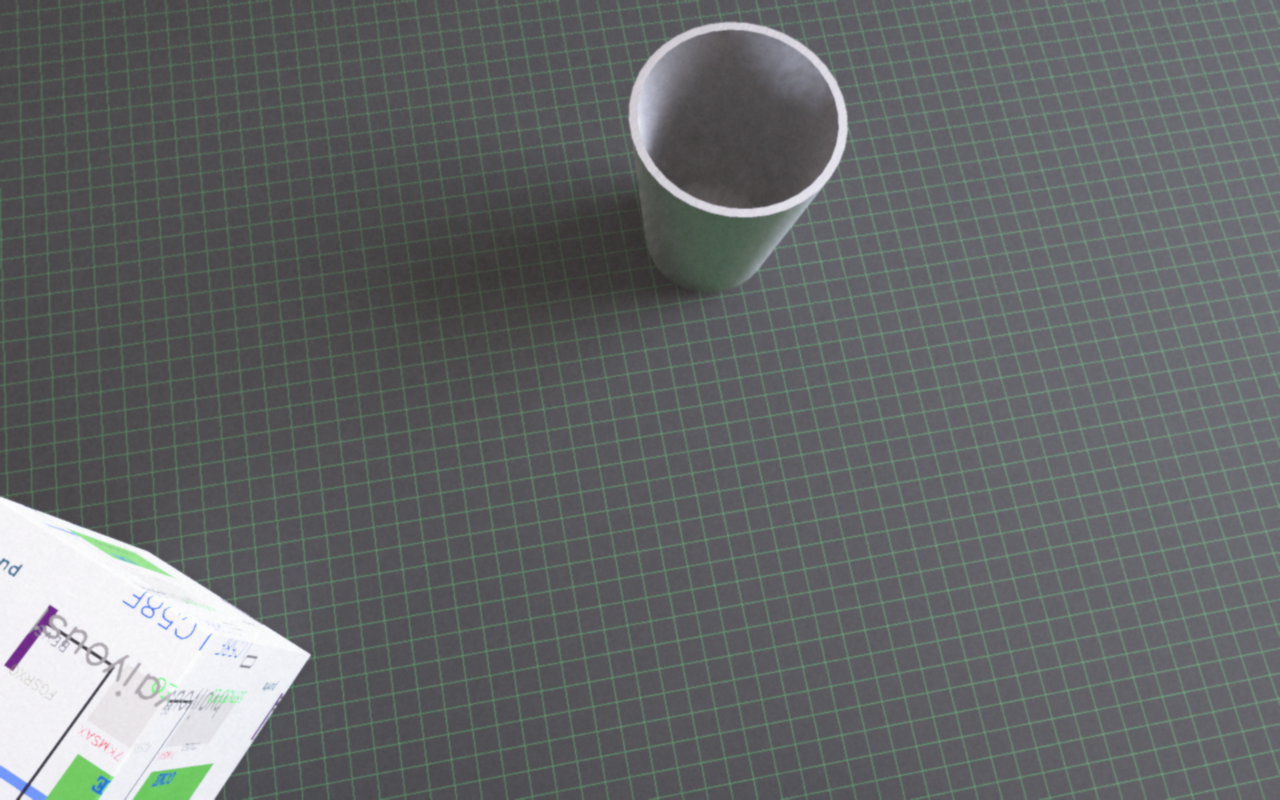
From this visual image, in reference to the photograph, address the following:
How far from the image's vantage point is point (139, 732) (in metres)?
0.293

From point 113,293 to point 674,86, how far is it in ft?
0.814

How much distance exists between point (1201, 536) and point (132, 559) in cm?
41.2

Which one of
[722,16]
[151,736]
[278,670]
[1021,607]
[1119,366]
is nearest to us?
[151,736]

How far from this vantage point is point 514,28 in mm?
493

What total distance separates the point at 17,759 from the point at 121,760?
0.090 feet

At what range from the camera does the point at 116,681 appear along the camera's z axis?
0.296 metres

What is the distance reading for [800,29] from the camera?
0.501 meters

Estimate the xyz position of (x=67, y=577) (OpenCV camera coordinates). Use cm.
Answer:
(-16.2, 5.0, 30.3)

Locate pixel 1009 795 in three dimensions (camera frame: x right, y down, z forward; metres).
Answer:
(0.142, 0.152, 0.410)

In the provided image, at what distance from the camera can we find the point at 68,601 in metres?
0.302

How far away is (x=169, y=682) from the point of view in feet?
0.974

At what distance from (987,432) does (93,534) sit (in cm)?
34.5

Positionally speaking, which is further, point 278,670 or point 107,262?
point 107,262

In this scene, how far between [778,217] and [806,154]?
0.050m

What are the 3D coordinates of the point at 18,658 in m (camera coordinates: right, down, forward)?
(-0.172, 0.072, 0.297)

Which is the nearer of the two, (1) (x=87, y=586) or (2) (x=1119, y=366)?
(1) (x=87, y=586)

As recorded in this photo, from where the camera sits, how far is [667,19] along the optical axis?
1.636 ft

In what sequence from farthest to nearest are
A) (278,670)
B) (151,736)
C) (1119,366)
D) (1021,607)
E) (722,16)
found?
(722,16)
(1119,366)
(1021,607)
(278,670)
(151,736)

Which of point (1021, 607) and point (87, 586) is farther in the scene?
point (1021, 607)

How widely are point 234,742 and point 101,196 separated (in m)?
0.240

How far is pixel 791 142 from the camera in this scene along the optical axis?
0.420 metres

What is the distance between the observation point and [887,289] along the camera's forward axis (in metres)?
0.466
